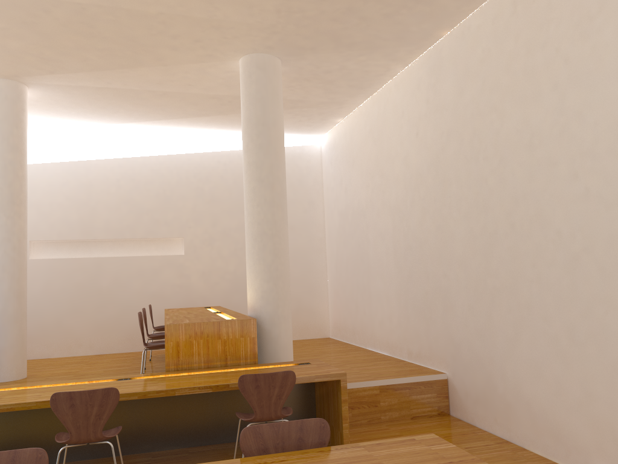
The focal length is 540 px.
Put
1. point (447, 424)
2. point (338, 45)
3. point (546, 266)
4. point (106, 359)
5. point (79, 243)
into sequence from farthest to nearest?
point (79, 243), point (106, 359), point (338, 45), point (447, 424), point (546, 266)

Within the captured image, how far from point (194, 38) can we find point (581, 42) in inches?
129

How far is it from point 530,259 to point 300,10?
2.70 meters

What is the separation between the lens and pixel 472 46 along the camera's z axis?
4474 mm

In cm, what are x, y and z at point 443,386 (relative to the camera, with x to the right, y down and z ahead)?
(125, 143, 495)

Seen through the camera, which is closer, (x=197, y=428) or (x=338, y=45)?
(x=197, y=428)

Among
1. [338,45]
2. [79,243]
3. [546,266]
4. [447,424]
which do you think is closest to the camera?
[546,266]

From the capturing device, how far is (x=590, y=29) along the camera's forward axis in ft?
10.7

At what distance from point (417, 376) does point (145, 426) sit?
2.38m

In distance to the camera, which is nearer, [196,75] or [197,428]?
[197,428]

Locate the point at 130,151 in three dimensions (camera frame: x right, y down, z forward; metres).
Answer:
(-2.70, -1.21, 8.10)

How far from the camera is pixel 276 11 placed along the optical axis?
4.48 m

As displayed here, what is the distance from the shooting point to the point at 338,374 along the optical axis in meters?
3.92

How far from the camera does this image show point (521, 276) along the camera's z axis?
3.92 meters

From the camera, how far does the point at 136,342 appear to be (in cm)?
775

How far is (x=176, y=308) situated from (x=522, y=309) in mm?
4941

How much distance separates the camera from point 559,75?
3.51 meters

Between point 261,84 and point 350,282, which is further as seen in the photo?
point 350,282

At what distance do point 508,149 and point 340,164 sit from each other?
3.99 meters

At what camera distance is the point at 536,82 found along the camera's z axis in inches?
147

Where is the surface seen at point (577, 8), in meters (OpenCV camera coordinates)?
(1.68, -1.39, 3.34)

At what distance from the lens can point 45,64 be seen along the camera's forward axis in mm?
5514

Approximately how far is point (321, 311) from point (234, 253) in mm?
1665
